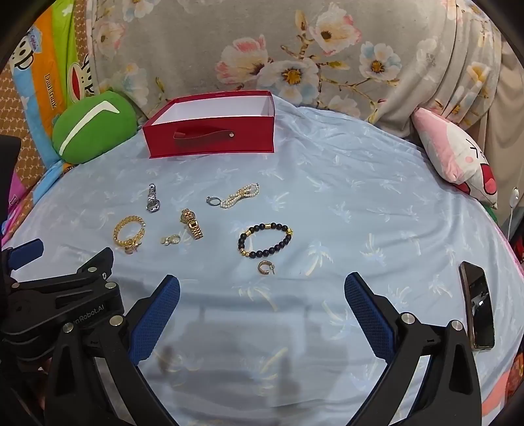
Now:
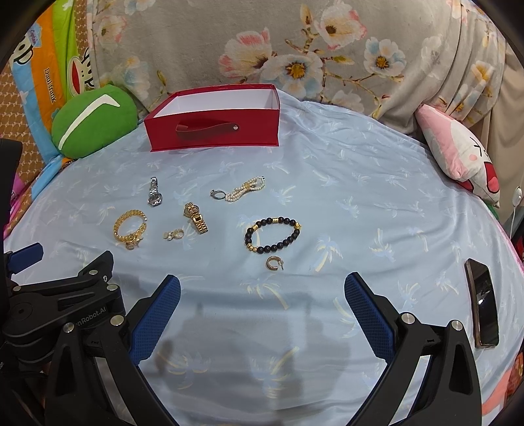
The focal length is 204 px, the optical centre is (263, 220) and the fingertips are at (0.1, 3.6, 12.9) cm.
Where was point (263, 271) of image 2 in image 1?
[254, 275]
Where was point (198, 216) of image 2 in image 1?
[194, 222]
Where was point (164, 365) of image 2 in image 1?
[163, 366]
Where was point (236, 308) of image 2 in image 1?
[229, 310]
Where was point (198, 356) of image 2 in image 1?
[191, 355]
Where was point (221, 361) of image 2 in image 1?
[213, 360]
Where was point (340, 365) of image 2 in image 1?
[329, 366]
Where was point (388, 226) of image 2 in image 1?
[380, 231]
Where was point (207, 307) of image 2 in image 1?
[203, 309]
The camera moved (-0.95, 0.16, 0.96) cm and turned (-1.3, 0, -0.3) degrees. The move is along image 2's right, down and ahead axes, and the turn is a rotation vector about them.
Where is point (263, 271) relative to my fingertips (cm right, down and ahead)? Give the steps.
Same point in image 1: (254, 275)
Lens distortion: small
Without the rotation = (254, 275) rotated by (1.3, 0, 0.3) degrees = (254, 270)
Parallax in x = 254 - 263 = -9 px, too small to triangulate
Depth by eye ~ 21.7 cm
Right of the camera ~ 0.0 cm
Down from the camera ~ 5.6 cm
Offset = (right, down, depth) - fingertips = (0.0, 5.6, 21.7) - (0.1, 3.6, 12.9) = (-0.1, 2.0, 8.8) cm
Would closing now pinch that exact spot? no
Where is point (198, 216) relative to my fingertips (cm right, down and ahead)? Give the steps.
Same point in image 1: (194, 222)
Lens distortion: small
Without the rotation = (194, 222) rotated by (1.3, 0, 0.3) degrees = (194, 217)
Parallax in x = 194 - 198 = -4 px, too small to triangulate
Depth by eye ~ 25.8 cm
Right of the camera ~ -8.4 cm
Down from the camera ~ -0.5 cm
Offset = (right, down, depth) - fingertips = (-8.4, -0.5, 25.8) - (0.1, 3.6, 12.9) = (-8.5, -4.1, 12.9) cm
Would closing now pinch that exact spot? no
